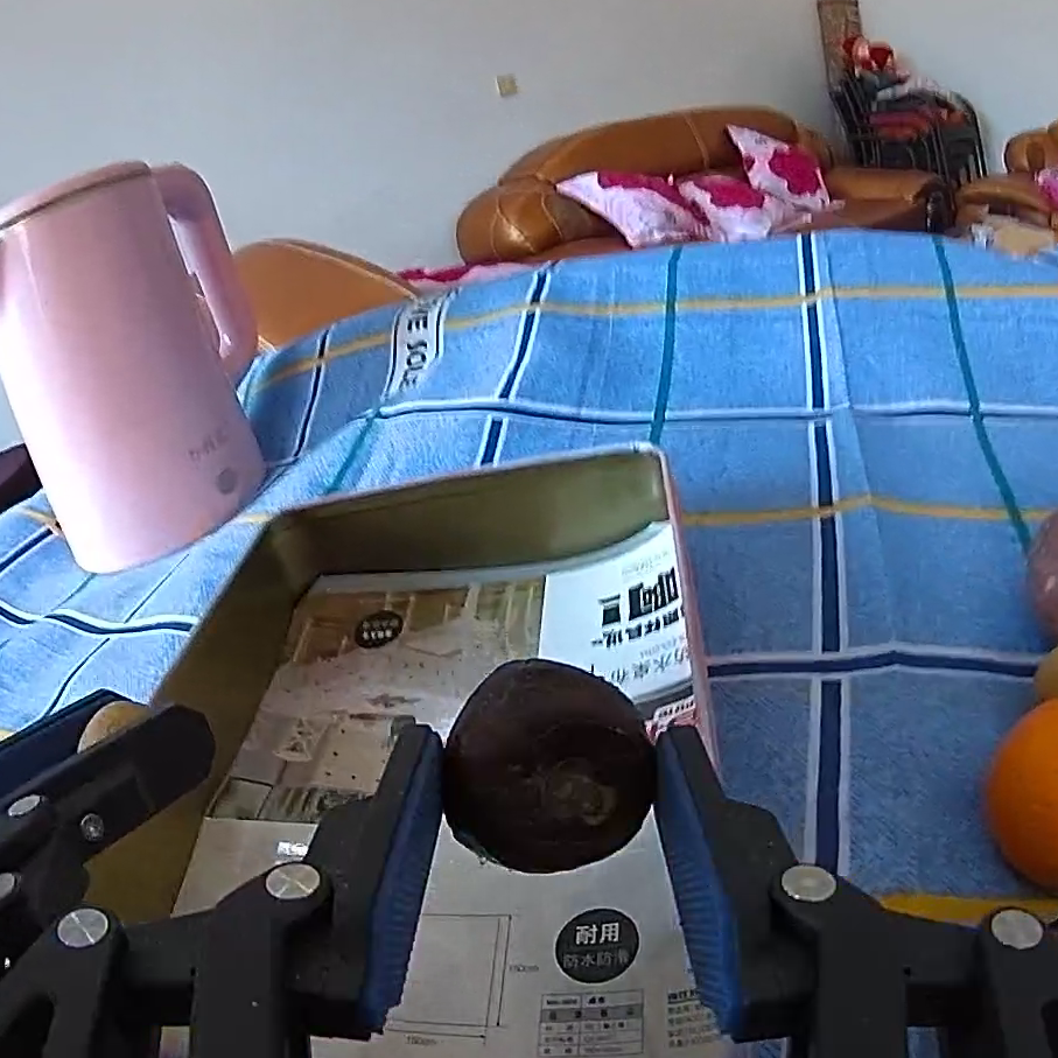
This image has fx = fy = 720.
Would it be incorrect to say the tall pink kettle sits farther from the lens than the dark purple round fruit near 549,764?
No.
Suppose the planner flips the frame vertically. Which side, left or right, holds the tall pink kettle?
Left.
If an object at the centre and the tall pink kettle were listed from left to right, would the tall pink kettle be listed before or after the centre object?
Before.
If something moved straight from the lens to each object at the same pace, which trip, to the dark purple round fruit near 549,764 or the tall pink kettle, would be quicker?
The dark purple round fruit.
Once the picture is rotated 180 degrees, which would have the larger top-origin y pixel value, the dark purple round fruit near 549,764 or the tall pink kettle?
The tall pink kettle.
